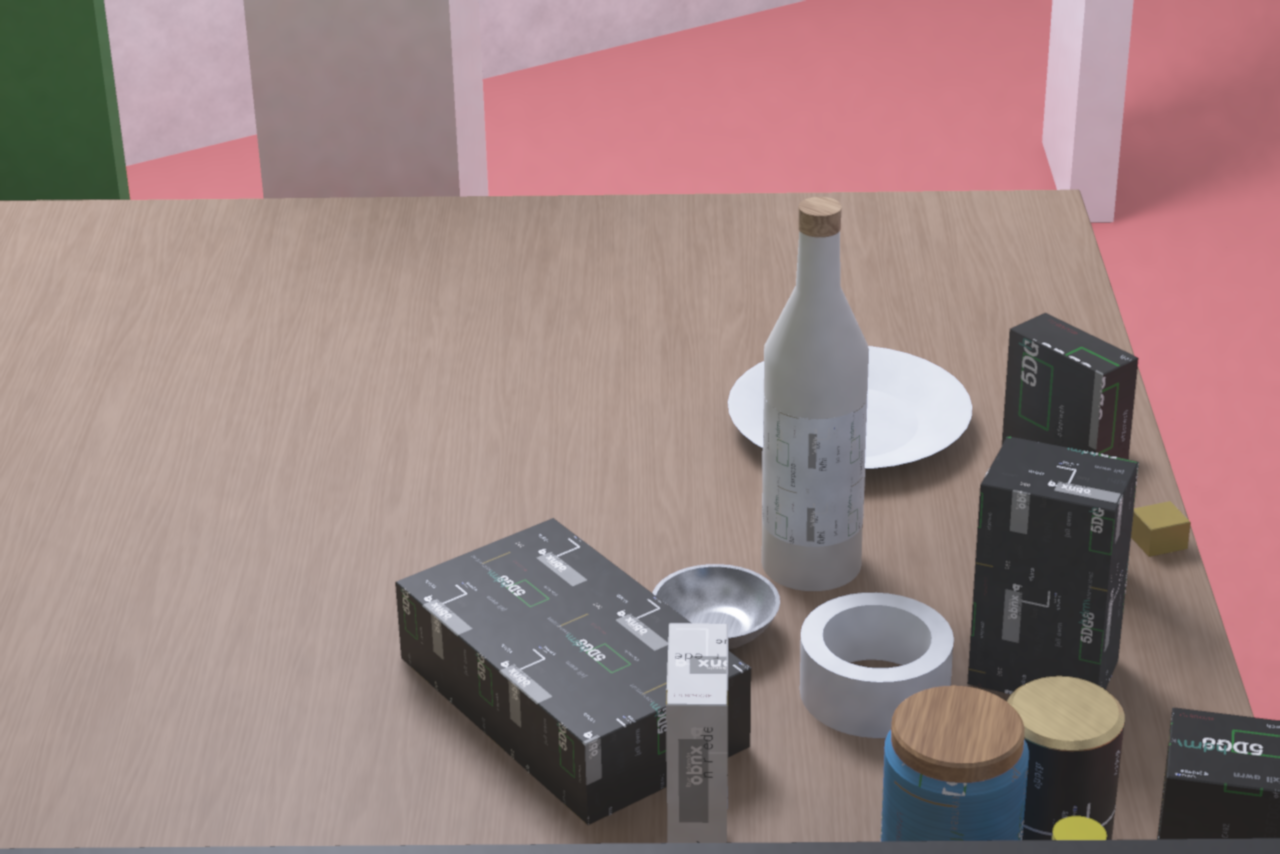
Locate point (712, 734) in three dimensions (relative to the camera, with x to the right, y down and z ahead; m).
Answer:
(0.043, 0.184, 1.503)

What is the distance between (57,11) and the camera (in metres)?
3.081

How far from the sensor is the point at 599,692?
1.669 metres

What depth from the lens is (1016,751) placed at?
1498 millimetres

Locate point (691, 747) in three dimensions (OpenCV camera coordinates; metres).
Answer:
(0.031, 0.192, 1.509)

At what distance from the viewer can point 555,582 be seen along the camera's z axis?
1.780m

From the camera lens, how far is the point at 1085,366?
5.933 feet

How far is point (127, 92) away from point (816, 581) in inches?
100.36

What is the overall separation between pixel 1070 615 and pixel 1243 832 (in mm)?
355

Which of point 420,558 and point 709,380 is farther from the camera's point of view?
point 709,380

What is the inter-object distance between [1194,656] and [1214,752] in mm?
427

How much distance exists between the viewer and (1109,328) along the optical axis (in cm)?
222.7

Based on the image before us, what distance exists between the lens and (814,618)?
69.81 inches

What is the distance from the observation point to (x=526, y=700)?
1.672 meters

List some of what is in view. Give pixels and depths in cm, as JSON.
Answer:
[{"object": "can", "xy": [1069, 753], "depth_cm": 155.1}]

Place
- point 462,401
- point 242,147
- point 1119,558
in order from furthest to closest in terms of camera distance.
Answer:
point 242,147, point 462,401, point 1119,558

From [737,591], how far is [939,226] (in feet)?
2.170
